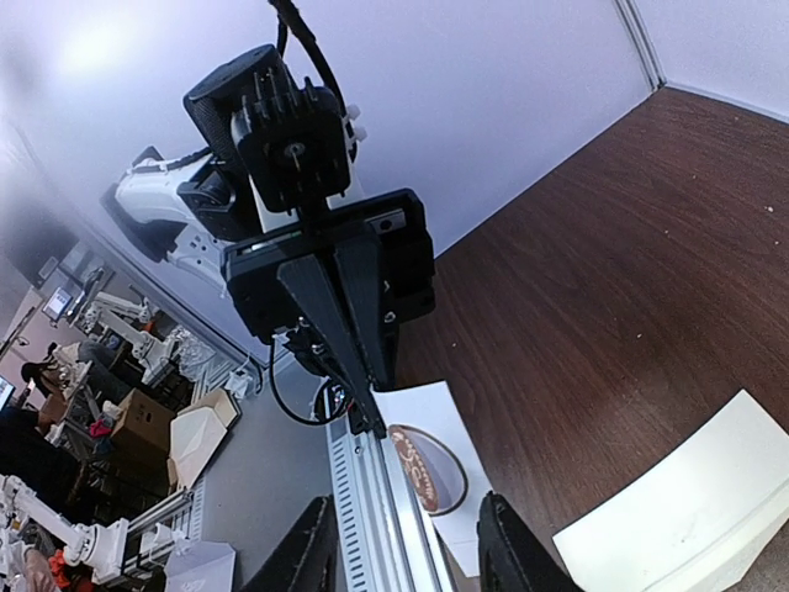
**Question:** Was the camera aimed too far right to have the narrow whiter strip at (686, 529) centred?
**Answer:** no

**Question:** The narrow whiter strip would fall on which page of a book spread, right or left, if the image is printed mirrored?
**Answer:** left

